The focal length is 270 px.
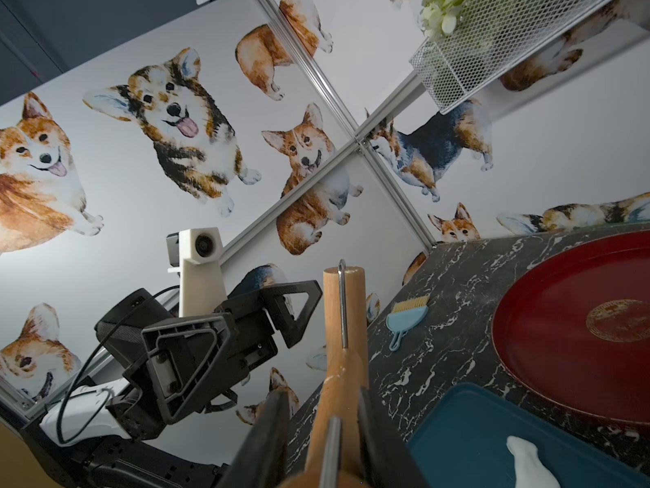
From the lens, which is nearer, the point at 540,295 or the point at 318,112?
the point at 540,295

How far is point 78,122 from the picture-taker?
668 mm

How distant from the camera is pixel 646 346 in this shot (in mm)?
320

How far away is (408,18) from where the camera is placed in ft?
1.907

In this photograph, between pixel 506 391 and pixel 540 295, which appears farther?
pixel 540 295

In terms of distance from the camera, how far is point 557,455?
0.297 m

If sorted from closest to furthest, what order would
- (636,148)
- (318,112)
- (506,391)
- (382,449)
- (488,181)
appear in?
(382,449) → (506,391) → (636,148) → (488,181) → (318,112)

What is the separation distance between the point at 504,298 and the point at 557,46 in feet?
1.277

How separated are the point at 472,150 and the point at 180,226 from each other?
2.455 feet

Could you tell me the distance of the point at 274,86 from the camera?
839 mm

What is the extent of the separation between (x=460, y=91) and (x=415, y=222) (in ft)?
1.686

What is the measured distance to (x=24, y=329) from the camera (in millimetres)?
601

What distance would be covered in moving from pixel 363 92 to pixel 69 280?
86.7cm

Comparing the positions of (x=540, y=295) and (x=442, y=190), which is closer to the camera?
(x=540, y=295)

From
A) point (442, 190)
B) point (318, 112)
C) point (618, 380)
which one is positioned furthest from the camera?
point (318, 112)

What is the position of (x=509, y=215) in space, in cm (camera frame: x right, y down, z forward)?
(45.2, -6.5, 67.0)

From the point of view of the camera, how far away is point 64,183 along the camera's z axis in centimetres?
64.9

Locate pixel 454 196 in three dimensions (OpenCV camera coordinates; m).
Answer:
(0.360, -0.122, 0.764)

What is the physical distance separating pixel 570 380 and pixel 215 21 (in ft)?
3.562

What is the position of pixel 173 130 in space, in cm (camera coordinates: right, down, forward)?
(-40.5, -28.1, 73.6)

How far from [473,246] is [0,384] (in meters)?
1.146

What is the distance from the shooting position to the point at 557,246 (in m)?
0.539

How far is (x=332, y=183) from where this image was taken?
2.821 feet
